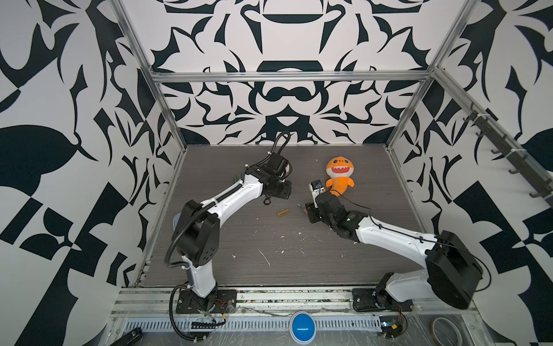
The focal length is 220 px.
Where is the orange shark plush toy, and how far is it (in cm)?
(339, 169), 103.0 cm
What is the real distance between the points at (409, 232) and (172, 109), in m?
1.138
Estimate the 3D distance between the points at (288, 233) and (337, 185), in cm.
32.7
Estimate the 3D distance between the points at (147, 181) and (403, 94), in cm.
125.6
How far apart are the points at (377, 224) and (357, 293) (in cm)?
34.9
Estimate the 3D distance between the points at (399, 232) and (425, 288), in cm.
13.7
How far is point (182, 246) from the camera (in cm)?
48.3
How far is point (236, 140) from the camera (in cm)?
126.7
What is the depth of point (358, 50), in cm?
89.4
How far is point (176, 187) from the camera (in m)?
1.080
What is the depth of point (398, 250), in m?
0.519
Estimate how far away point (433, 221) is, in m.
0.953
